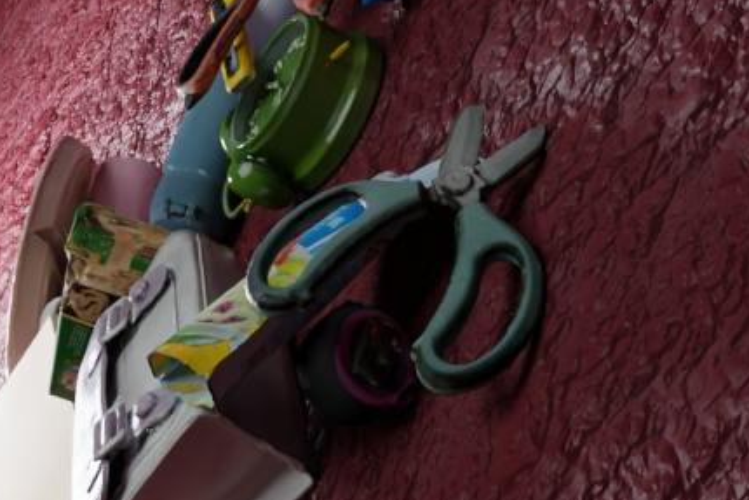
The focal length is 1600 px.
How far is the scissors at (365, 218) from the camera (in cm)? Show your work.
Edge pixels: (247, 271), (544, 271)
Real size parallel to the image plane ≈ 14.4 cm
Size in the image = 544 − 247 = 297 px
Distance from the camera = focal length × real size / size in the image = 1600 × 14.4 / 297 = 77.6 cm
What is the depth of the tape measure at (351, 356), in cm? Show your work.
Edge pixels: (350, 300), (350, 425)
Real size parallel to the image plane ≈ 6.2 cm
Size in the image = 425 − 300 = 125 px
Distance from the camera = focal length × real size / size in the image = 1600 × 6.2 / 125 = 79.4 cm
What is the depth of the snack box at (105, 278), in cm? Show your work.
Edge pixels: (148, 221), (51, 394)
Real size parallel to the image plane ≈ 13.6 cm
Size in the image = √((148 − 51)² + (394 − 221)²) = 198 px
Distance from the camera = focal length × real size / size in the image = 1600 × 13.6 / 198 = 109.9 cm
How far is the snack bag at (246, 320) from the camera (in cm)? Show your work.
Edge pixels: (179, 399), (437, 161)
Real size parallel to the image plane ≈ 18.4 cm
Size in the image = √((437 − 179)² + (399 − 161)²) = 351 px
Distance from the camera = focal length × real size / size in the image = 1600 × 18.4 / 351 = 83.9 cm
